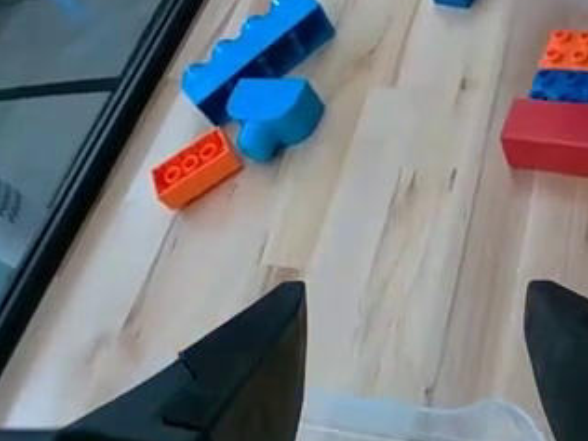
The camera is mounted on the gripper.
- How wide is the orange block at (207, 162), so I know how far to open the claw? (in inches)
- My estimate is 1.5 inches.
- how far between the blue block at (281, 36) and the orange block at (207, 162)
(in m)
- Somewhere around 0.117 meters.
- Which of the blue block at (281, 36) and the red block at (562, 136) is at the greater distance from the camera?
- The blue block lies farther out.
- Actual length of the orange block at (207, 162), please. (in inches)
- Estimated 2.5 inches.
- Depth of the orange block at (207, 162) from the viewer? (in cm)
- Roughly 45.1 centimeters.
